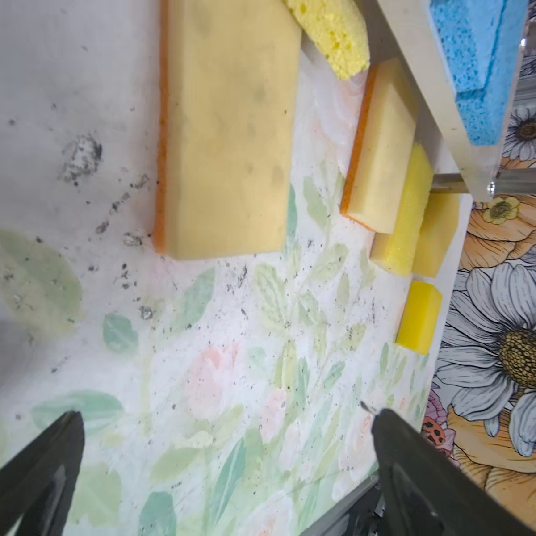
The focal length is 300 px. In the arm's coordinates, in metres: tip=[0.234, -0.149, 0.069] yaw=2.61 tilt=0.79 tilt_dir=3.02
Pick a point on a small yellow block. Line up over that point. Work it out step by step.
Small yellow block: pixel (415, 337)
Spot straight below the gripper: (136, 358)
Gap right in the picture ~ 0.376 m
Gap up in the picture ~ -0.100 m (measured parallel to the ground, though from here the point appears above the landing spot)
Picture right, in the arm's axes = (cos(yaw), sin(yaw)) = (cos(2.61), sin(2.61)) = (-0.862, 0.507)
Picture up, in the arm's axes = (-sin(yaw), cos(yaw)) = (-0.507, -0.862)
Move = gap right * picture right + gap up * picture up = 0.376 * (-0.862, 0.507) + (-0.100) * (-0.507, -0.862) = (-0.273, 0.277) m
Target = tip + move = (0.234, -0.149) + (-0.273, 0.277) = (-0.039, 0.128) m
Length of the move = sqrt((-0.273)**2 + 0.277**2) = 0.389 m
Lined up already (within 0.02 m)? 0.389 >= 0.02, so no
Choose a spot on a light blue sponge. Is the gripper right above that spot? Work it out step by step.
Light blue sponge: pixel (483, 103)
Spot straight below the gripper: (136, 358)
Gap right in the picture ~ 0.200 m
Gap up in the picture ~ 0.123 m
Picture right, in the arm's axes = (cos(yaw), sin(yaw)) = (cos(2.61), sin(2.61)) = (-0.862, 0.507)
Picture up, in the arm's axes = (-sin(yaw), cos(yaw)) = (-0.507, -0.862)
Move = gap right * picture right + gap up * picture up = 0.200 * (-0.862, 0.507) + 0.123 * (-0.507, -0.862) = (-0.235, -0.005) m
Target = tip + move = (0.234, -0.149) + (-0.235, -0.005) = (-0.001, -0.154) m
Length of the move = sqrt((-0.235)**2 + (-0.005)**2) = 0.235 m
Lined up (within 0.02 m)? 0.235 >= 0.02, so no
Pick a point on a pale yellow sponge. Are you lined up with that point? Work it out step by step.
Pale yellow sponge: pixel (331, 21)
Spot straight below the gripper: (136, 358)
Gap right in the picture ~ 0.087 m
Gap up in the picture ~ 0.145 m
Picture right, in the arm's axes = (cos(yaw), sin(yaw)) = (cos(2.61), sin(2.61)) = (-0.862, 0.507)
Picture up, in the arm's axes = (-sin(yaw), cos(yaw)) = (-0.507, -0.862)
Move = gap right * picture right + gap up * picture up = 0.087 * (-0.862, 0.507) + 0.145 * (-0.507, -0.862) = (-0.149, -0.081) m
Target = tip + move = (0.234, -0.149) + (-0.149, -0.081) = (0.085, -0.230) m
Length of the move = sqrt((-0.149)**2 + (-0.081)**2) = 0.170 m
Lined up (within 0.02 m)? 0.170 >= 0.02, so no
